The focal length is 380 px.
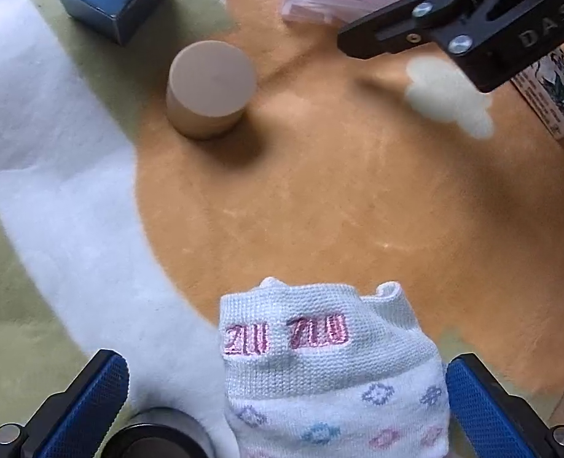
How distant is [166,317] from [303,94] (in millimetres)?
101

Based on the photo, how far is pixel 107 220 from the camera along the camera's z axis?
129 millimetres

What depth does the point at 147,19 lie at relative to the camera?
14.9 centimetres

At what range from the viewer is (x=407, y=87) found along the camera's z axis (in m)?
0.153

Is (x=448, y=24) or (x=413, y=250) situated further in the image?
(x=413, y=250)

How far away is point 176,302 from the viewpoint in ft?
0.406

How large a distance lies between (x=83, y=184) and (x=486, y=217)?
0.559 ft

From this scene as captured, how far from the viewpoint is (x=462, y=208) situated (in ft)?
0.496

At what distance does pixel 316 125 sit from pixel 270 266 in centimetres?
5.8

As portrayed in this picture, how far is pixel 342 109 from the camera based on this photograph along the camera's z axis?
146 millimetres

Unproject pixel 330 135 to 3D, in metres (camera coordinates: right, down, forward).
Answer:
(0.018, -0.036, 0.143)

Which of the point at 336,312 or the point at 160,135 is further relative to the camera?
the point at 160,135

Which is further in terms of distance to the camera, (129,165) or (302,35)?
(302,35)

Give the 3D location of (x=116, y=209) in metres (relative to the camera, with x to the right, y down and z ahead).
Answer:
(-0.061, -0.008, 0.130)

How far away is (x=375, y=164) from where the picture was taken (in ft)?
0.462

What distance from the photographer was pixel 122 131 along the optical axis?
5.44 inches

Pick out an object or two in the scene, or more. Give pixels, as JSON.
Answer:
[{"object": "tissue pack", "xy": [561, 94]}, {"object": "folded sock", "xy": [331, 401]}]
